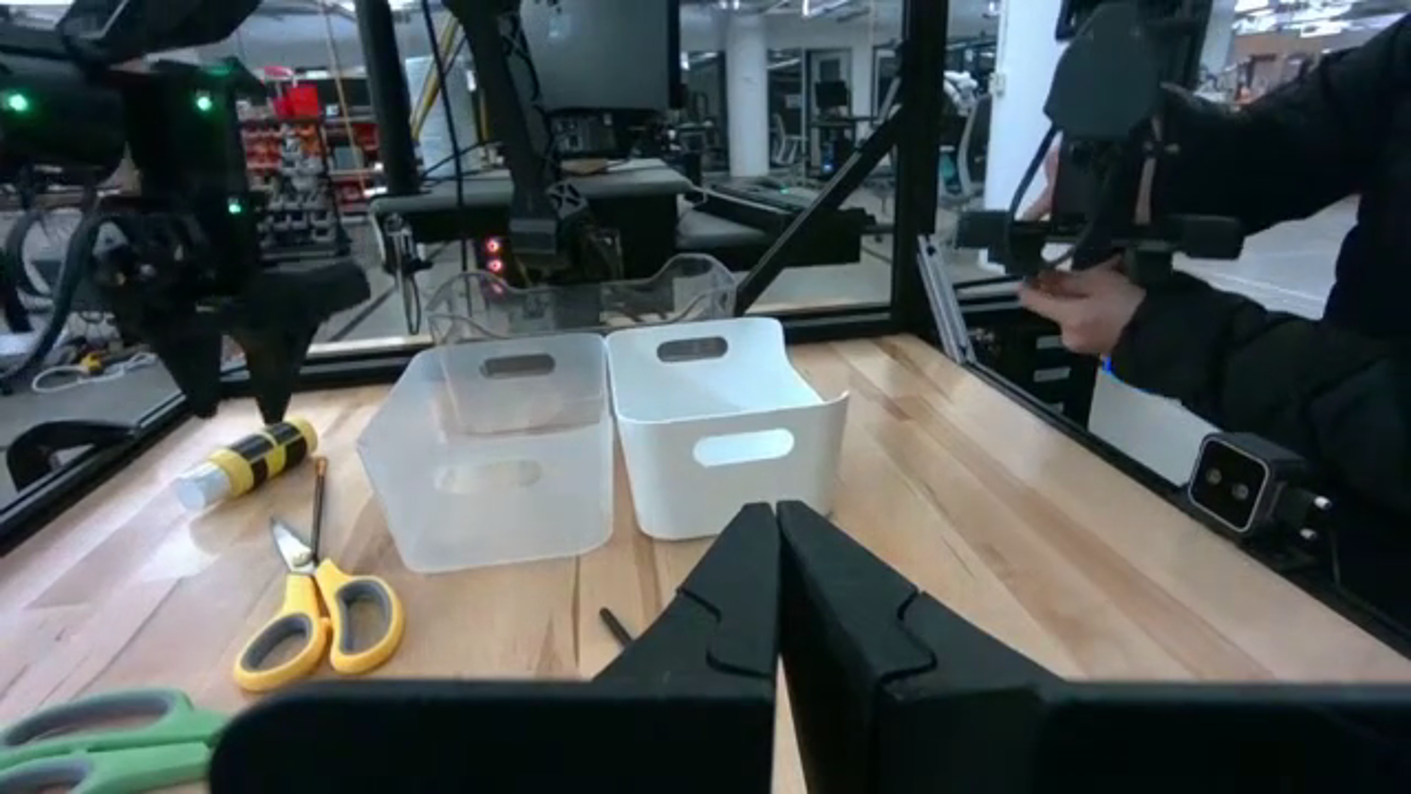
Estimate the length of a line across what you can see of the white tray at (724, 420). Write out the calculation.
Real span ≈ 12.8 cm
Edge pixels: (619, 439), (845, 411)
Span in the image = sqrt((845 - 619)^2 + (439 - 411)^2) = 228 px
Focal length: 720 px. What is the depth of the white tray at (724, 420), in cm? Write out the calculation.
Distance = focal length * real span / span in the image = 720 * 12.8 / 228 = 40.4 cm
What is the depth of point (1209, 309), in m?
0.420
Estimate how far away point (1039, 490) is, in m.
0.465
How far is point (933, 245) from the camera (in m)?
0.760
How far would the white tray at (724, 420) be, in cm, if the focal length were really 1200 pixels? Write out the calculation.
Distance = focal length * real span / span in the image = 1200 * 12.8 / 228 = 67.4 cm
